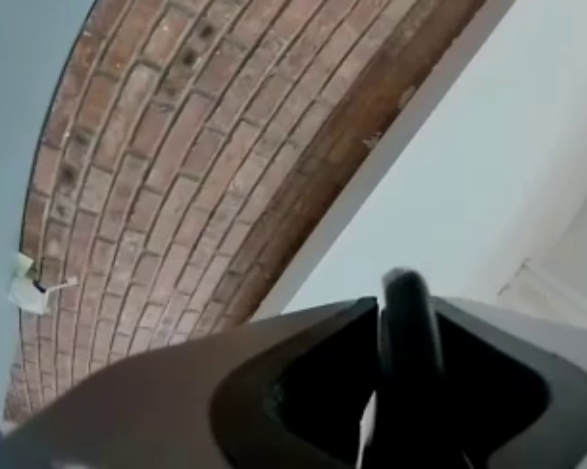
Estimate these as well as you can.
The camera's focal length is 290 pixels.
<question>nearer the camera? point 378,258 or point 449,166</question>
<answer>Point 449,166</answer>
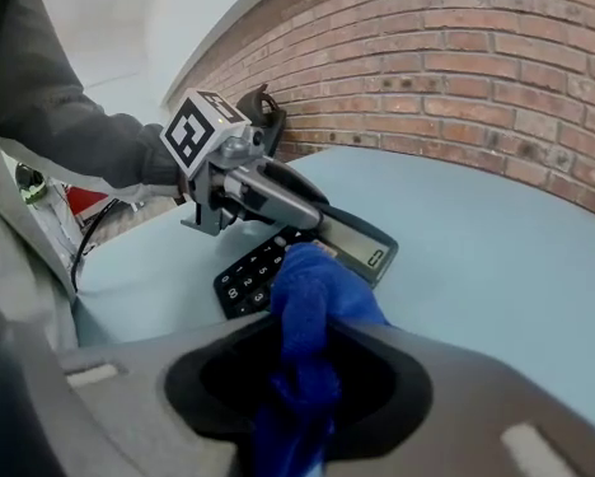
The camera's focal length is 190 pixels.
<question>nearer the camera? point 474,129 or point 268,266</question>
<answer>Point 268,266</answer>
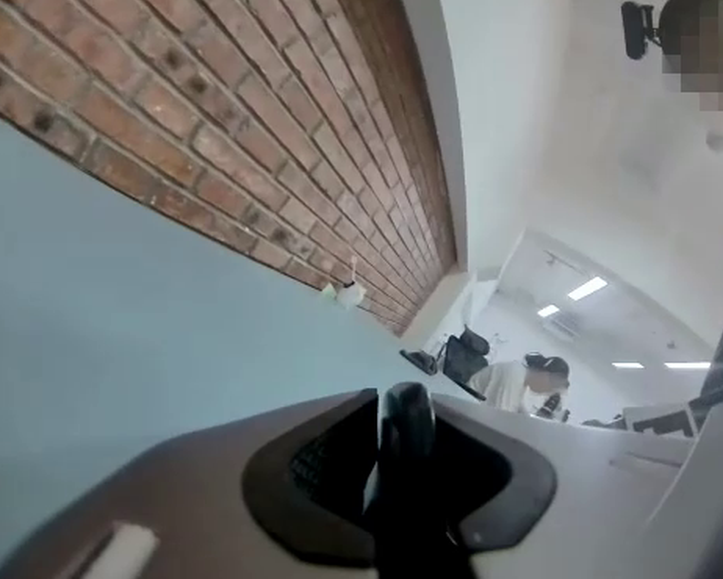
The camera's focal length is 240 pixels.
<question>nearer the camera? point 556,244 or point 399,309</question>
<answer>Point 399,309</answer>
